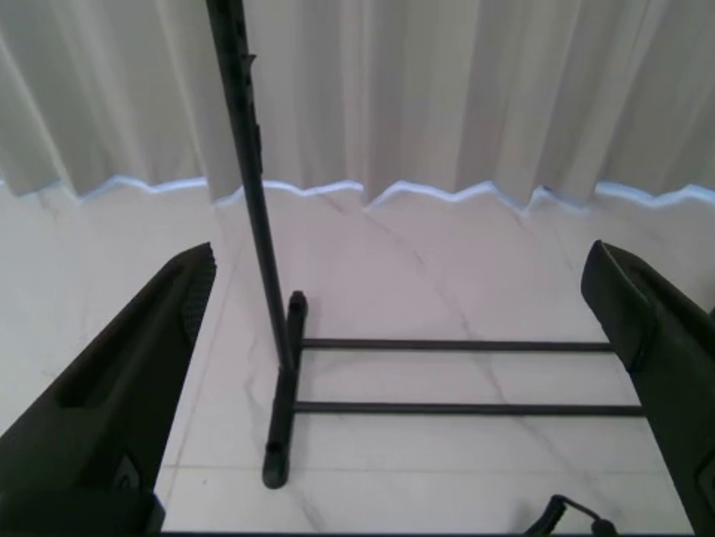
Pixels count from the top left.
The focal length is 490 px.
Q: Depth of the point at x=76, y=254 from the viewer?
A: approximately 46.3 in
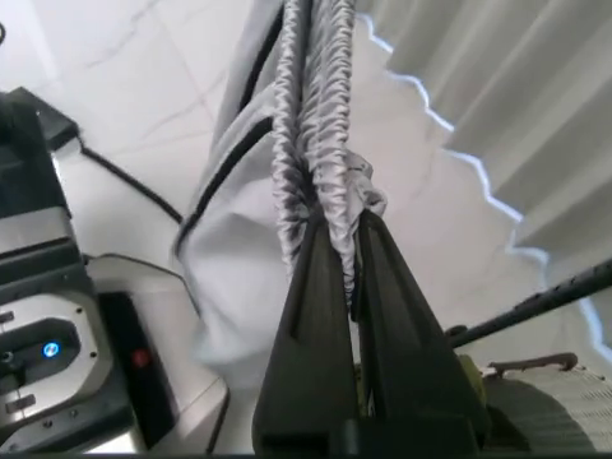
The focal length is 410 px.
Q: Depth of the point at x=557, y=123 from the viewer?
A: approximately 45.2 in
